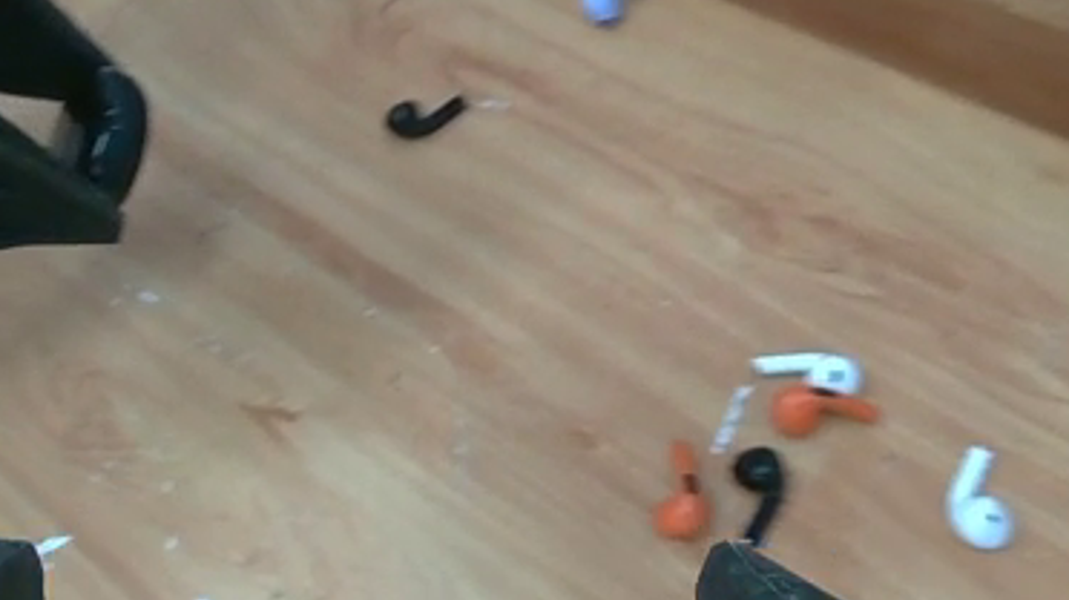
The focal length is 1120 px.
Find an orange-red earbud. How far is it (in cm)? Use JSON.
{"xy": [682, 518], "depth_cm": 34.9}
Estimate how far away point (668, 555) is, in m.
0.356
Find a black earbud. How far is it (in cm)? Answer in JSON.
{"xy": [757, 469], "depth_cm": 35.5}
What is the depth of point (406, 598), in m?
0.367
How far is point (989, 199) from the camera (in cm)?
38.0
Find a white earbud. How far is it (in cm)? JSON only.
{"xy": [981, 518], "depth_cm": 33.5}
